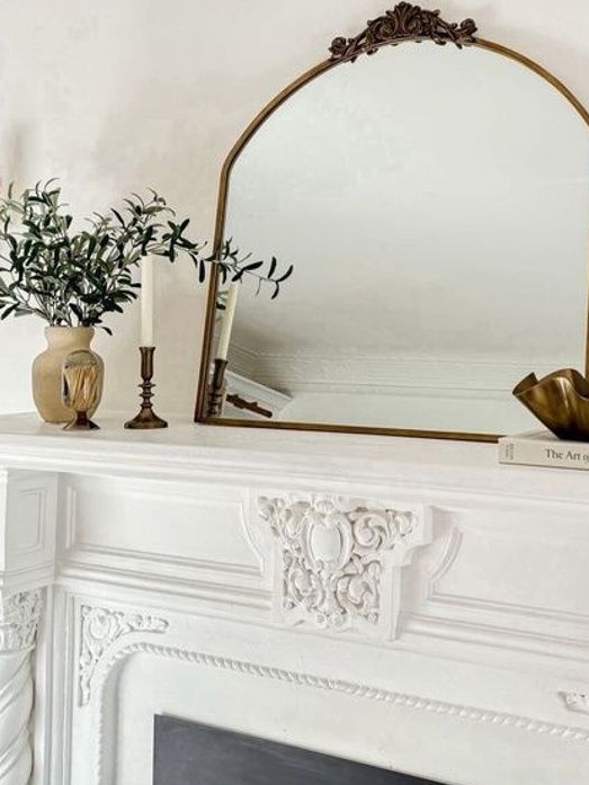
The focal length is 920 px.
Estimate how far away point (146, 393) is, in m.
1.734
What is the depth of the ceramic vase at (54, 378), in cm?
180.4
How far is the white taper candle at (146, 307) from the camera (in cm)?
172.5
